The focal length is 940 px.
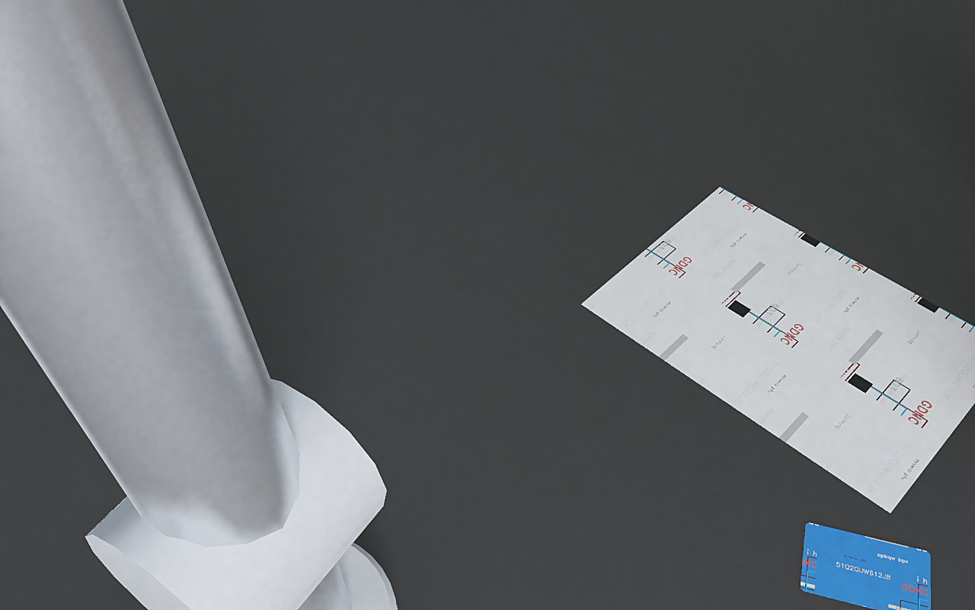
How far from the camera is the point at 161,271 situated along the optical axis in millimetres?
328

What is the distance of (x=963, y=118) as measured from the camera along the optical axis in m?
0.983

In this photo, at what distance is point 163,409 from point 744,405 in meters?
0.511

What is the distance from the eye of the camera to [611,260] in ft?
2.821

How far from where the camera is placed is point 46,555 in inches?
26.73

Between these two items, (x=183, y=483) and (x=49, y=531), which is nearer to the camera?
(x=183, y=483)

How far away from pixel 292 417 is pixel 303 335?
1.100 feet

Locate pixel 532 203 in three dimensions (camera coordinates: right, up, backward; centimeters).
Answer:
(4.3, 9.8, -91.2)

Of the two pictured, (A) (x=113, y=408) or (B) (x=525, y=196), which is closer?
(A) (x=113, y=408)

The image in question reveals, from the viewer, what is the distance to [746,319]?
0.809m

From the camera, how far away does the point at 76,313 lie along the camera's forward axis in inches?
12.66

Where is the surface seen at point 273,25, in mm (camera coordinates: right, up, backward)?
(-258, 337, -1128)

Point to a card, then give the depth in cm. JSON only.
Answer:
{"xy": [864, 570], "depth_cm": 65.7}

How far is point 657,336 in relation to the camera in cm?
79.9

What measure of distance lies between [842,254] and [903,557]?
0.985 ft

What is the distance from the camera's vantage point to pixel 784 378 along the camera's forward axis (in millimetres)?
768

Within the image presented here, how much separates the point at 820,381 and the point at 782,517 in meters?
0.134

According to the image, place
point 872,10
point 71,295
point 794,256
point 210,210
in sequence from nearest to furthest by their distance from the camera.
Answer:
point 71,295, point 794,256, point 210,210, point 872,10
